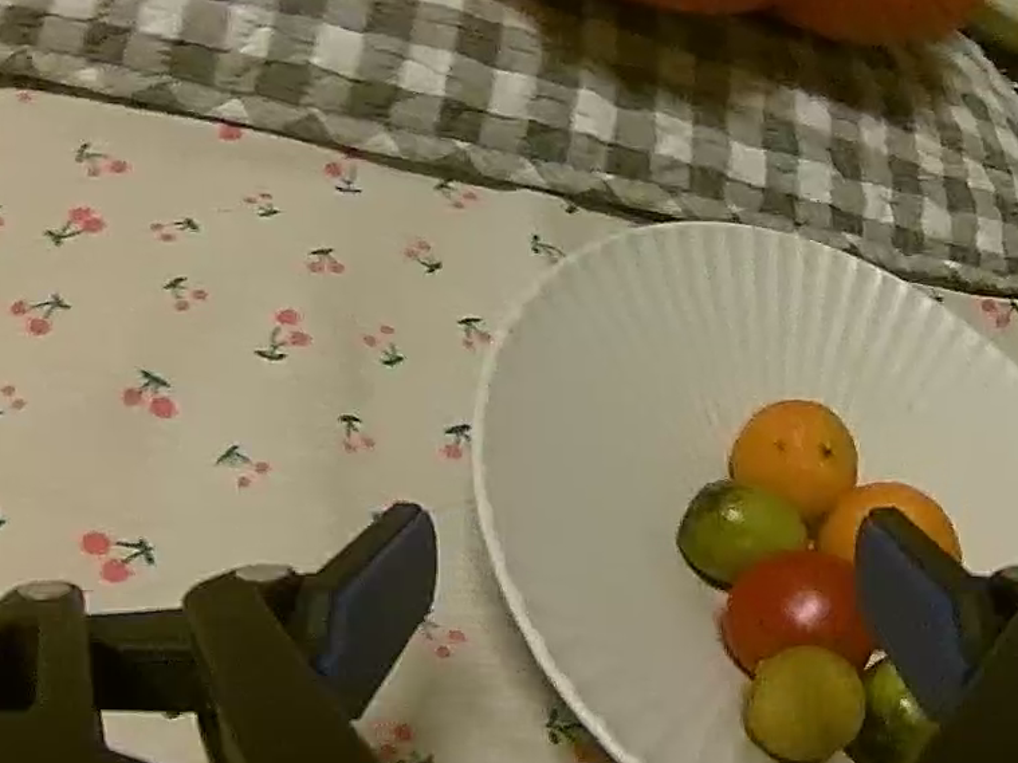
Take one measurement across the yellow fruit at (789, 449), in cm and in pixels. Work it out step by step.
Physical span ≈ 3.4 cm
Endpoints: (746, 422), (851, 487)
Apparent span = √((851 − 746)² + (487 − 422)²) = 123 px
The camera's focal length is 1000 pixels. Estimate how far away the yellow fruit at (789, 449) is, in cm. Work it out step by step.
Distance from the camera = focal length × physical span ÷ apparent span = 1000 × 3.4 ÷ 123 = 27.6 cm
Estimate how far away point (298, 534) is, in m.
0.219
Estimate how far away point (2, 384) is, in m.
0.212
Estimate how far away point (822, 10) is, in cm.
37.0
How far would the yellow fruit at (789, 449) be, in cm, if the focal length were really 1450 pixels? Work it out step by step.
Distance from the camera = focal length × physical span ÷ apparent span = 1450 × 3.4 ÷ 123 = 40.1 cm
